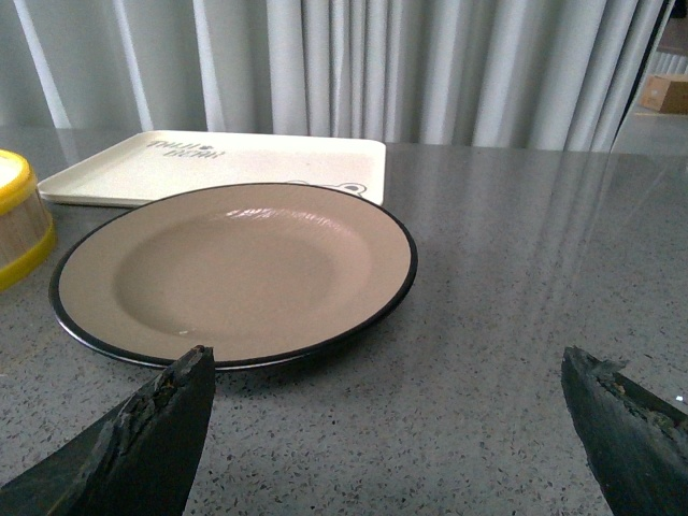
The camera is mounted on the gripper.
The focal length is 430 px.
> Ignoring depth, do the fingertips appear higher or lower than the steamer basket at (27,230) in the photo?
lower
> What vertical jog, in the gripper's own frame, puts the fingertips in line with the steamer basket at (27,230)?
down 0.077 m
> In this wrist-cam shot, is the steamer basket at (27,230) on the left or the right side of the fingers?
left
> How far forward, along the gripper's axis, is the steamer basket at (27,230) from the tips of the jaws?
0.228 m
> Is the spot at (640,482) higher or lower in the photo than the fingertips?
lower
